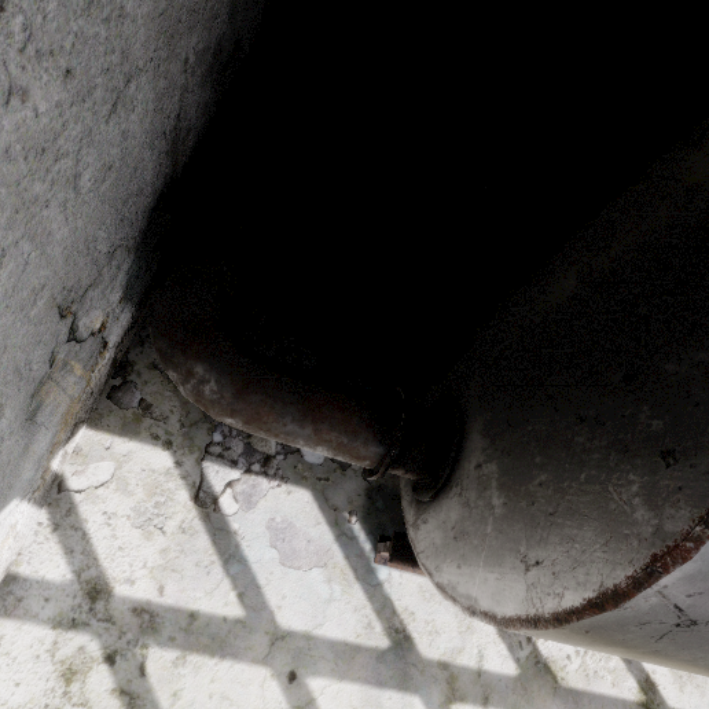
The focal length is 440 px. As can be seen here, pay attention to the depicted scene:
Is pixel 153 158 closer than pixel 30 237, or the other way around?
pixel 30 237

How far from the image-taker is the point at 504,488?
252cm

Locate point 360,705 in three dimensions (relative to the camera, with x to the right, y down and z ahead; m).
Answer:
(0.05, 2.83, 3.42)

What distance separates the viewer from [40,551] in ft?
10.5

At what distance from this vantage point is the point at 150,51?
268 centimetres

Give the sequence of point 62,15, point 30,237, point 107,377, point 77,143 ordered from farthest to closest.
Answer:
1. point 107,377
2. point 77,143
3. point 30,237
4. point 62,15

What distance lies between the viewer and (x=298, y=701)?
130 inches

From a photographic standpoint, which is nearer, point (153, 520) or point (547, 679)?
point (153, 520)

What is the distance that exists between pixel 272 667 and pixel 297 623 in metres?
0.35

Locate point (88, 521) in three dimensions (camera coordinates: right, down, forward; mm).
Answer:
(-2069, 1312, 3390)

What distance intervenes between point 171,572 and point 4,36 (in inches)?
133

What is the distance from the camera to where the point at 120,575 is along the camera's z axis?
3.30m

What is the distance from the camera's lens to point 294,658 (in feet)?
11.2

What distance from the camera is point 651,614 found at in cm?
166

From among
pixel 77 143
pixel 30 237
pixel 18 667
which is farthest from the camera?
pixel 18 667

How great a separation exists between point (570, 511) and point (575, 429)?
40 centimetres

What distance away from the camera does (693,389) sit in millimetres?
1651

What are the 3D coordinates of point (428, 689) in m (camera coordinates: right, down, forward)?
(0.63, 2.86, 3.63)

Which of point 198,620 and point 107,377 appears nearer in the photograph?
point 198,620

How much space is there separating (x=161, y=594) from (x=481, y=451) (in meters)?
2.67

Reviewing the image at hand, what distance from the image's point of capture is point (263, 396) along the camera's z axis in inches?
119

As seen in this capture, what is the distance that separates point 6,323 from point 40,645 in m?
2.38

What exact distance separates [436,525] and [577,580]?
54.0 inches
